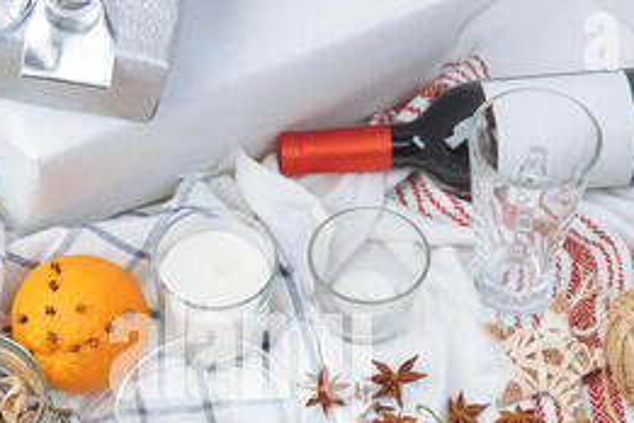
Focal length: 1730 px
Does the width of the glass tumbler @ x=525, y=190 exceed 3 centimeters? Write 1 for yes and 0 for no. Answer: 1
